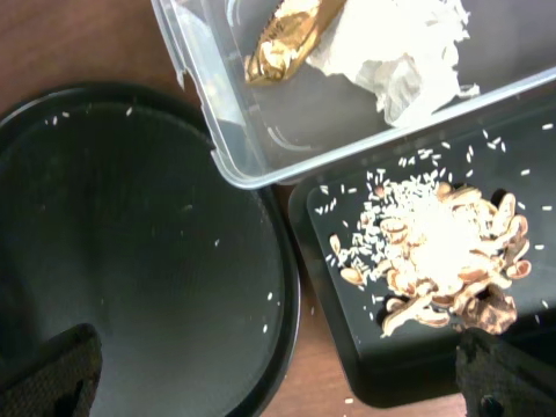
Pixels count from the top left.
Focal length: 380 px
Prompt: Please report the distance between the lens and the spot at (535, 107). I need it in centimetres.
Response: 28.0

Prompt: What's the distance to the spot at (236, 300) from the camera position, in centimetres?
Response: 33.6

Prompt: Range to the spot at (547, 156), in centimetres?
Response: 28.2

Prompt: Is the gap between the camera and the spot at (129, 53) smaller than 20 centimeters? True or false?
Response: false

